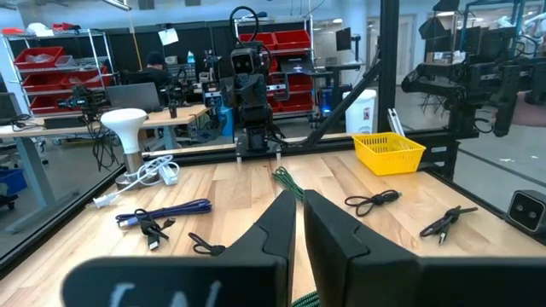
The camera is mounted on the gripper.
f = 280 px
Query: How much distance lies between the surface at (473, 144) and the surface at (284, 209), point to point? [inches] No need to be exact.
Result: My estimate is 150 inches.
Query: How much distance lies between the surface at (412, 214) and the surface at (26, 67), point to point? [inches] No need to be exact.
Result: My estimate is 208 inches.
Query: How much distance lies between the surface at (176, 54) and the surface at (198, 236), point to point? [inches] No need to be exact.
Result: My estimate is 181 inches.
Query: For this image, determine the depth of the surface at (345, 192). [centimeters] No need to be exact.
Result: Approximately 54 centimeters.
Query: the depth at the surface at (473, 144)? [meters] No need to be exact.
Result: It's 3.14 meters away.
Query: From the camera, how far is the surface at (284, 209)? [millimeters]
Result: The depth is 85 millimeters.
